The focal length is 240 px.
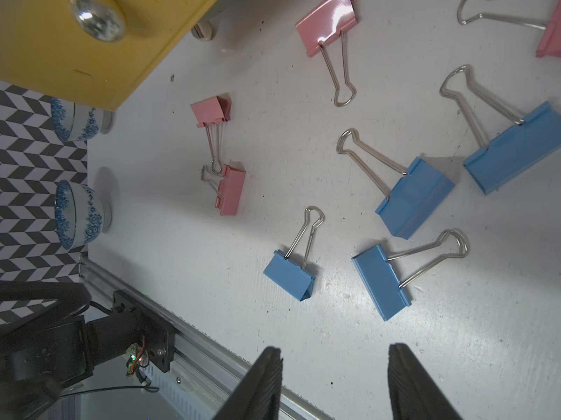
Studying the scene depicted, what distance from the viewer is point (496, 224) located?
5.11 inches

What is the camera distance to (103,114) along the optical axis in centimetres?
47.5

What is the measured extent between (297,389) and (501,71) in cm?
29.1

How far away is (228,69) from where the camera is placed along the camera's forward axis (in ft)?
0.917

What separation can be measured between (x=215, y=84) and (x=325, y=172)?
179mm

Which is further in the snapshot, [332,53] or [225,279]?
[225,279]

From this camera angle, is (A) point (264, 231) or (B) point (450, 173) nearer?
(B) point (450, 173)

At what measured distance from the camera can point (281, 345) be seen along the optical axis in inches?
9.44

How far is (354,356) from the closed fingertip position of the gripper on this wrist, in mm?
127

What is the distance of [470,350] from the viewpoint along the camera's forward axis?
13.9 centimetres

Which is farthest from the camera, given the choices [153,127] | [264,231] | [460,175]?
[153,127]

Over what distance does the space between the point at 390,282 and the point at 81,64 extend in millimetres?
261

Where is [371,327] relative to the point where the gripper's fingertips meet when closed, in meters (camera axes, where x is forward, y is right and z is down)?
(0.091, 0.056, 0.036)

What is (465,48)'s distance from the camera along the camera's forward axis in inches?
5.53

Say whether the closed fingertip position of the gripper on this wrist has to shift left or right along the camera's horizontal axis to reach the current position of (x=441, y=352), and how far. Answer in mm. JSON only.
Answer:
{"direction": "right", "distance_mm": 95}

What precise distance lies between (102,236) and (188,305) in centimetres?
29.2

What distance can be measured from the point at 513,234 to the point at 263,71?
249 millimetres

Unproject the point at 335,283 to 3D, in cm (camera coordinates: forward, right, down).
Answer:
(20.1, 5.0, 6.1)

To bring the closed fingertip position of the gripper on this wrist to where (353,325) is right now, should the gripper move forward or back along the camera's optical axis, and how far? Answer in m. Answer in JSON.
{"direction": "forward", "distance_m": 0.100}

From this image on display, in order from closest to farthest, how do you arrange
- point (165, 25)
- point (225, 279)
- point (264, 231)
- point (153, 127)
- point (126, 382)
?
point (165, 25) < point (264, 231) < point (225, 279) < point (153, 127) < point (126, 382)

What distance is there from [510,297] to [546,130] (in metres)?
0.094

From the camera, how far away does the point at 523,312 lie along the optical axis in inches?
4.78

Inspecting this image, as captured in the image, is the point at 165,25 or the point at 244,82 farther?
the point at 244,82

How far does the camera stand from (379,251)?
17.1 centimetres

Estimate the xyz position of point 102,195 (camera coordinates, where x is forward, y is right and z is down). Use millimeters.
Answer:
(515, -338, -25)

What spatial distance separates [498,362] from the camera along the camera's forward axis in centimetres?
12.9

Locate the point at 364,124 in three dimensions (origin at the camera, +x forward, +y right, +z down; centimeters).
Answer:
(18.3, 6.8, -6.4)
